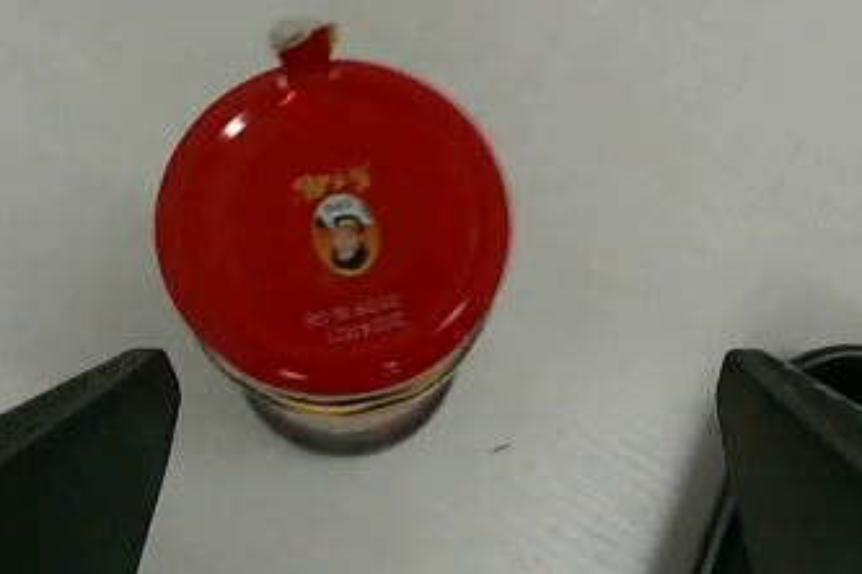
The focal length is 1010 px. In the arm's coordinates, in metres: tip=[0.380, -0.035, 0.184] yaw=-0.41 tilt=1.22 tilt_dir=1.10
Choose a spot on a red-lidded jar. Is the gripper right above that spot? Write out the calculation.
Red-lidded jar: at (330, 210)
Where the gripper would land: (375, 495)
Gap right in the image ≈ -0.018 m
Gap up in the image ≈ 0.036 m
Image right, in the arm's axes = (cos(yaw), sin(yaw)) = (cos(-0.41), sin(-0.41)) = (0.917, -0.399)
Image up, in the arm's axes = (-sin(yaw), cos(yaw)) = (0.399, 0.917)
Move = gap right × image right + gap up × image up = -0.018 × (0.917, -0.399) + 0.036 × (0.399, 0.917) = (-0.002, 0.040) m
New position = tip + move = (0.380, -0.035) + (-0.002, 0.040) = (0.378, 0.005) m
Distance to move = √((-0.002)² + 0.040²) = 0.040 m
Lined up (within 0.02 m)? 0.040 ≥ 0.02, so no
